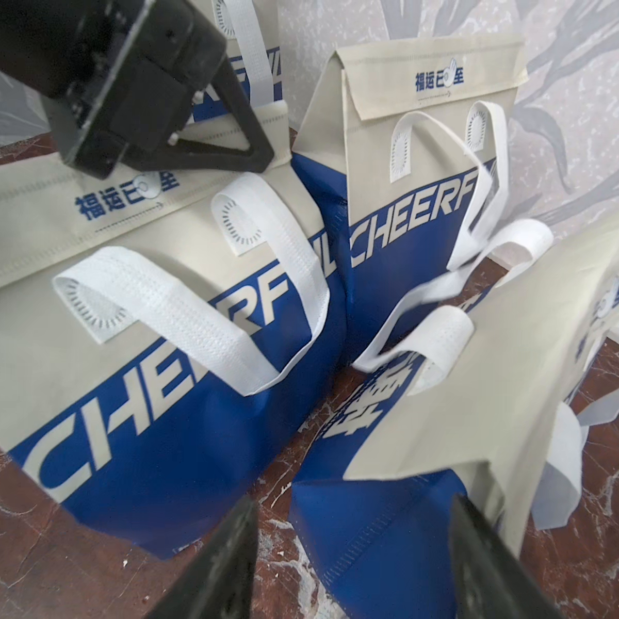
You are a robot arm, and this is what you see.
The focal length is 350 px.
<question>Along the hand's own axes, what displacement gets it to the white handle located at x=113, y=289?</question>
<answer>Left: 10.0 cm, up: 3.1 cm and forward: 7.0 cm.</answer>
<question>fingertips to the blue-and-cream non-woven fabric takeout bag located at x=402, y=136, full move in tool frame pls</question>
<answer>Right: 3.1 cm, up: 8.2 cm and forward: 18.6 cm.</answer>
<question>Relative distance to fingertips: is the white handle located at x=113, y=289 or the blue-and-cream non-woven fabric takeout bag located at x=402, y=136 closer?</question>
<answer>The white handle.</answer>
